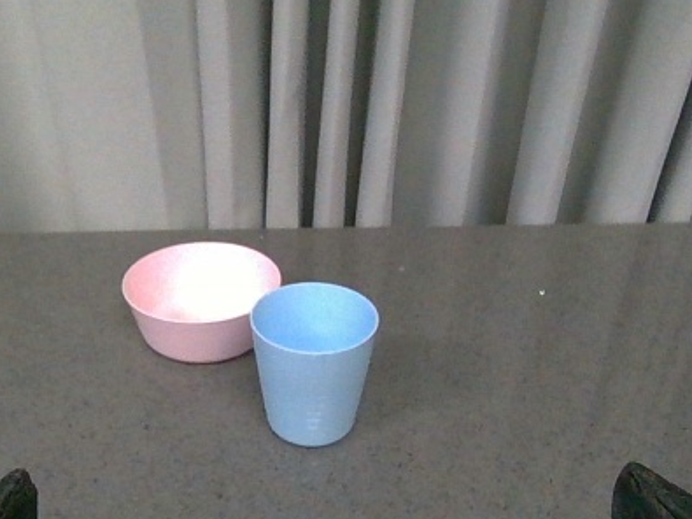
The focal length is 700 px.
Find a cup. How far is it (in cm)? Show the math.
Location: (312, 328)
Opposite edges: (314, 283), (314, 446)
Size in the image = 446 - 283 = 163 px
Physical size ≈ 10.4 cm
Depth = focal length × physical size / size in the image = 700 × 10.4 / 163 = 44.7 cm
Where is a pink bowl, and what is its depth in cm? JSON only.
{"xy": [191, 293], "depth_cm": 57.7}
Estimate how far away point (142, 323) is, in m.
0.51
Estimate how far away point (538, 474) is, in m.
0.42
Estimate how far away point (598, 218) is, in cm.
71.2
